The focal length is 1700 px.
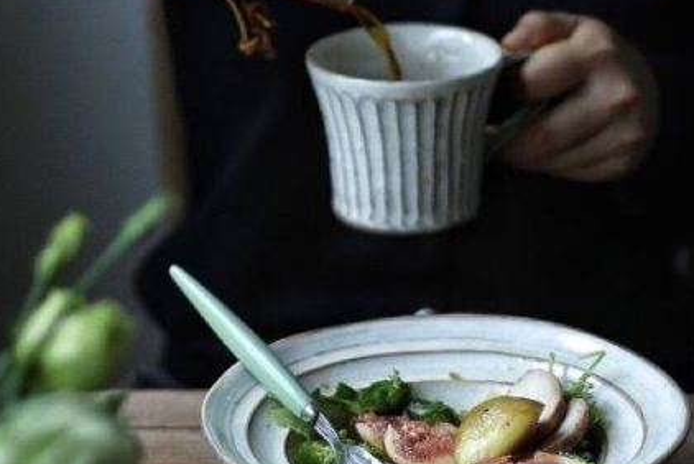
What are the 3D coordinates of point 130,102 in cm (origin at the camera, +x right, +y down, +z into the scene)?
(-22, -13, 176)

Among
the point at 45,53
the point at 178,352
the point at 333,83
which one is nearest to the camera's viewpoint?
the point at 333,83

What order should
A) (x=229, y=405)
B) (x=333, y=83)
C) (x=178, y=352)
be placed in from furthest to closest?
1. (x=178, y=352)
2. (x=333, y=83)
3. (x=229, y=405)

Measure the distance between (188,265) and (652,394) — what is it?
2.08ft

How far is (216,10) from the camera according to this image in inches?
53.4

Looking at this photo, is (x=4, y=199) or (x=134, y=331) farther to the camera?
(x=4, y=199)

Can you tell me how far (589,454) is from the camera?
79 centimetres

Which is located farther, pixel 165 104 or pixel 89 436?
pixel 165 104

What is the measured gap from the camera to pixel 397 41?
1054 mm

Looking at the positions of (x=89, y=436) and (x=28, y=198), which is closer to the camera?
(x=89, y=436)

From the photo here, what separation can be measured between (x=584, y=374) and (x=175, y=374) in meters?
0.58

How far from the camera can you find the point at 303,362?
2.81 ft

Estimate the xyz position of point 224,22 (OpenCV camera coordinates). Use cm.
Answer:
(-10, -17, 136)

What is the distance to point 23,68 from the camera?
1741 mm

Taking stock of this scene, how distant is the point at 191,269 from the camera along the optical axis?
138 centimetres

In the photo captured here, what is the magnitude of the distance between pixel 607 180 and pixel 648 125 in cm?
9

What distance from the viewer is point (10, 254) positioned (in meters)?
1.84

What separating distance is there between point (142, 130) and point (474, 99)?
2.85 ft

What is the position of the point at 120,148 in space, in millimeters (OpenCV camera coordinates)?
(-237, -87, 1778)

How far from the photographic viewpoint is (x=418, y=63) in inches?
41.4

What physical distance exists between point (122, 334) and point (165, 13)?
931 millimetres

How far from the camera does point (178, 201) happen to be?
1440 millimetres

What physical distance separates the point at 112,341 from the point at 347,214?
0.56 meters
